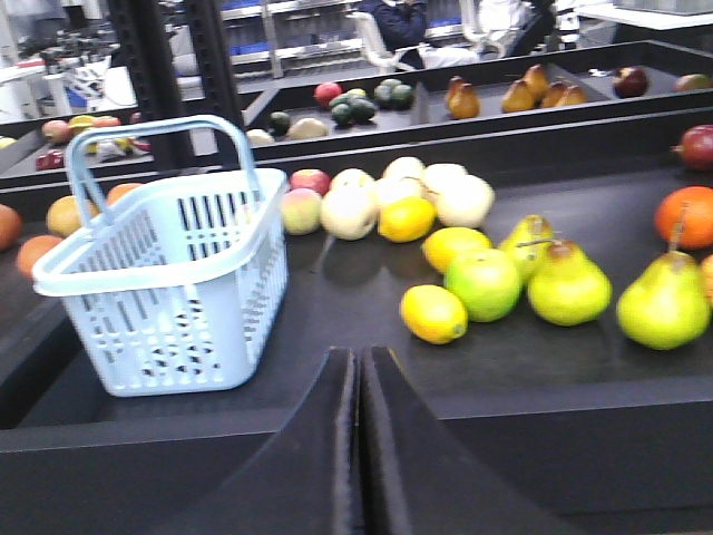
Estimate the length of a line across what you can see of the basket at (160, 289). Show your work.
Real size ≈ 26.5 cm
Opposite edges: (160, 120), (160, 394)
Size in pixels = 394 − 120 = 274 px
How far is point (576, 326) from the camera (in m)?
0.572
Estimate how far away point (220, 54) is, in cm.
101.9
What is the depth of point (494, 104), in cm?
151.2
